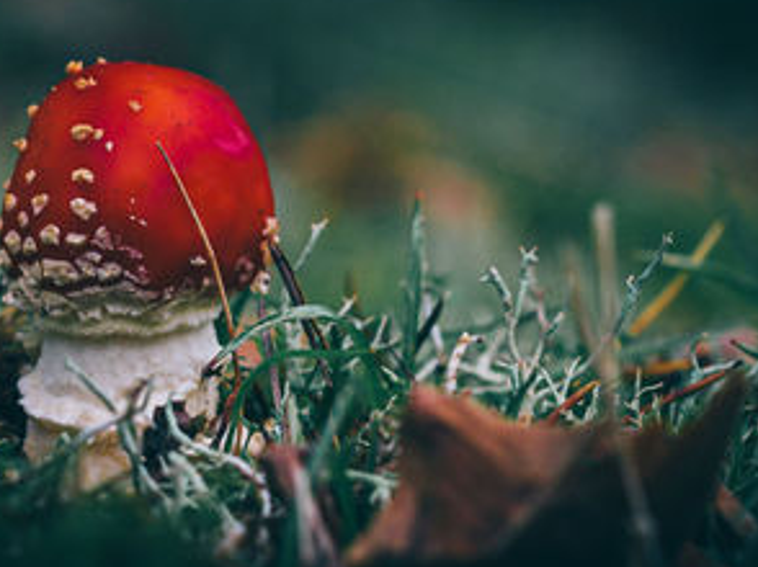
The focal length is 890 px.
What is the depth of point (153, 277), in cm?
15.9
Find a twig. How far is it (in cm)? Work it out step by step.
Position in the image: (300, 302)
Edge pixels: (272, 240), (331, 385)
Size in pixels = sqrt((331 - 272)**2 + (385 - 240)**2) = 157 px
True size ~ 3.0 cm
Depth = focal length * true size / size in pixels = 890 * 3.0 / 157 = 17.0 cm
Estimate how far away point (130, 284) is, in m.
0.159
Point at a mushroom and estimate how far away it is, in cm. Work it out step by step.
Position in the image: (130, 246)
Edge pixels: (83, 483), (161, 70)
Size in pixels = sqrt((161 - 83)**2 + (483 - 70)**2) = 420 px
True size ~ 7.6 cm
Depth = focal length * true size / size in pixels = 890 * 7.6 / 420 = 16.1 cm
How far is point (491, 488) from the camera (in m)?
0.115
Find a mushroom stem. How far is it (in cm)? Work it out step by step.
Position in the image: (114, 380)
Edge pixels: (24, 405), (220, 349)
Size in pixels = sqrt((220 - 24)**2 + (405 - 349)**2) = 204 px
True size ~ 3.9 cm
Depth = focal length * true size / size in pixels = 890 * 3.9 / 204 = 17.0 cm
